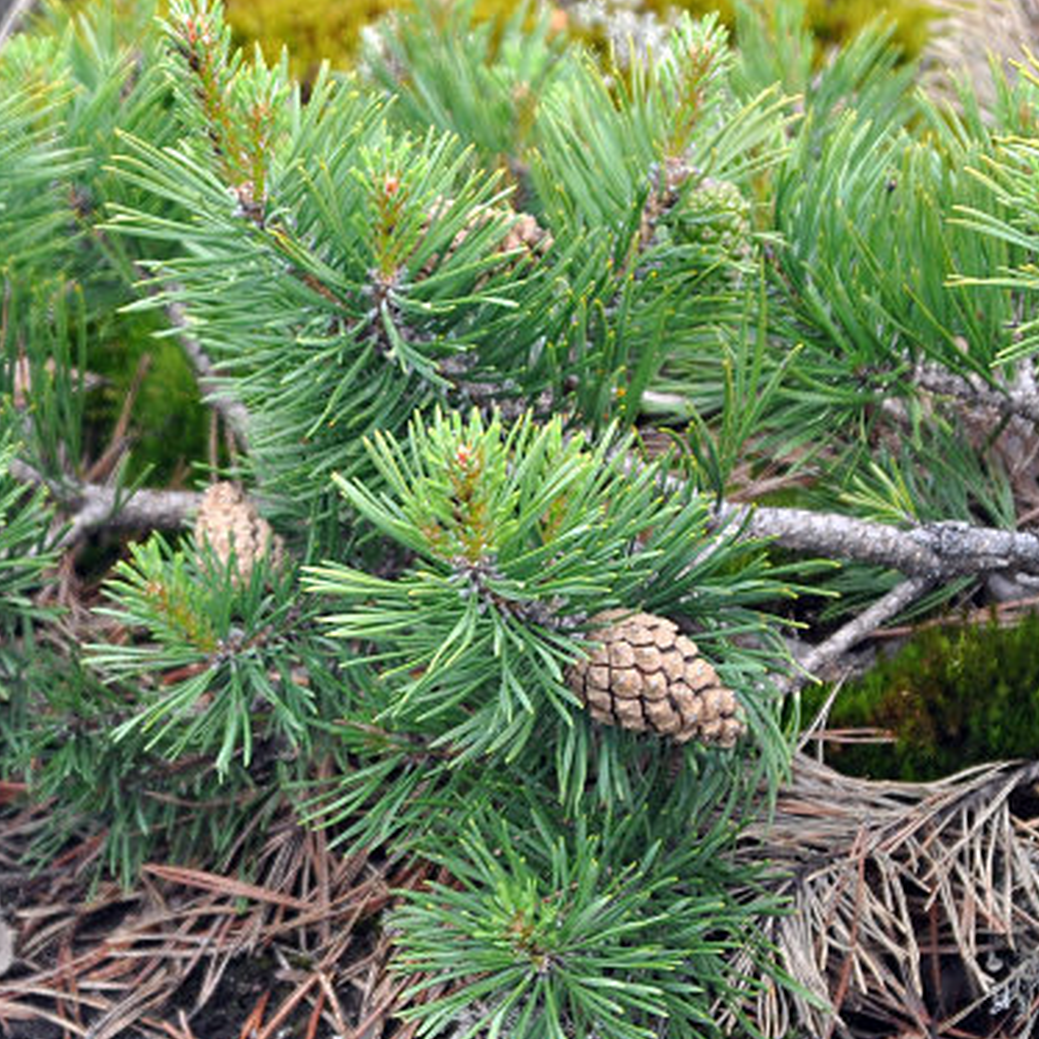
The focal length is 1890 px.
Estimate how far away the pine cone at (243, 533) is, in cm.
206.2
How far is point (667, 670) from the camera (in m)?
1.825
